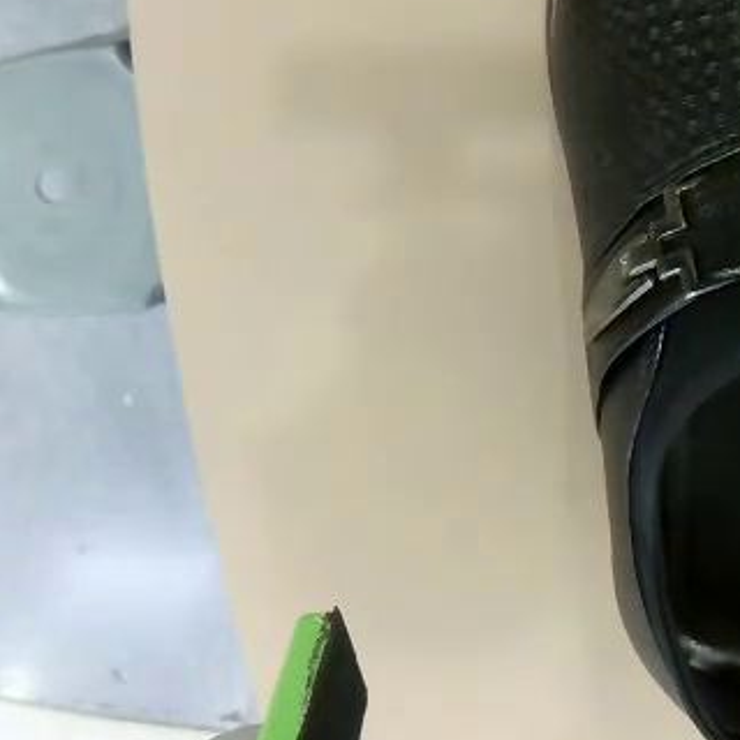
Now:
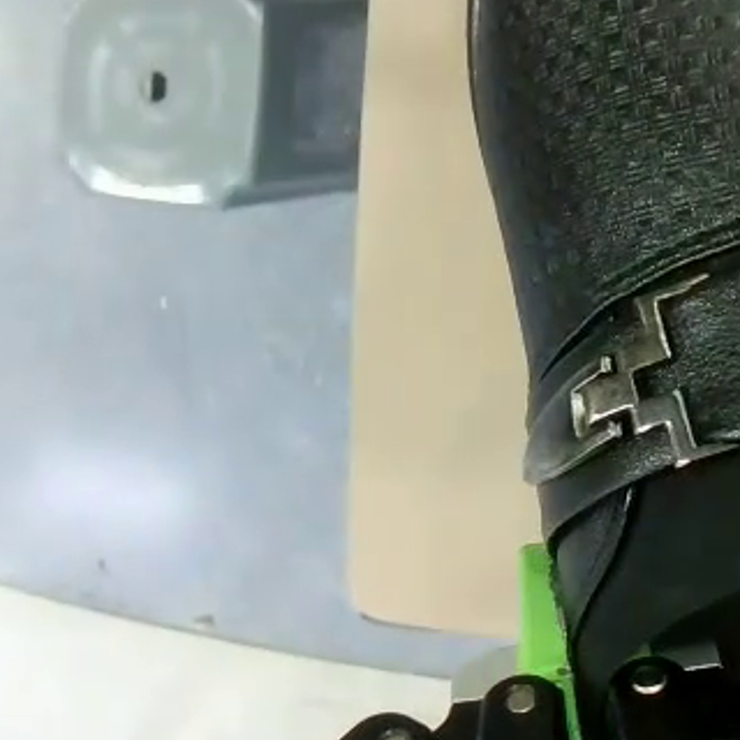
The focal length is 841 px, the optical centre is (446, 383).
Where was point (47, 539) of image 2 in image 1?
[56, 653]
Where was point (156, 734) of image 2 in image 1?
out of view
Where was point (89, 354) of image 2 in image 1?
[62, 462]
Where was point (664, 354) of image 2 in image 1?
moved
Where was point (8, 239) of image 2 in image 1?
out of view
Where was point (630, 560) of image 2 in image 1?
on the gripper
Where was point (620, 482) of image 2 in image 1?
on the gripper
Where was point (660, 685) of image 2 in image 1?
on the gripper
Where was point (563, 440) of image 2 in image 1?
on the gripper
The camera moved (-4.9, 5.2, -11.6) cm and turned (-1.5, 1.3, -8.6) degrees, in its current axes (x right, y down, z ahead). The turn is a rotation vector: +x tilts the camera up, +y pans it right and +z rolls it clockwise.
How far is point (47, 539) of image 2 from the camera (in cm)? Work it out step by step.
In image 1: (56, 653)
Lens distortion: too large to triangulate
Depth by eye ≈ 169.0 cm
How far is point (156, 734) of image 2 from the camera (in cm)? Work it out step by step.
In image 1: out of view, so can't triangulate
Depth by eye ≈ 184.4 cm
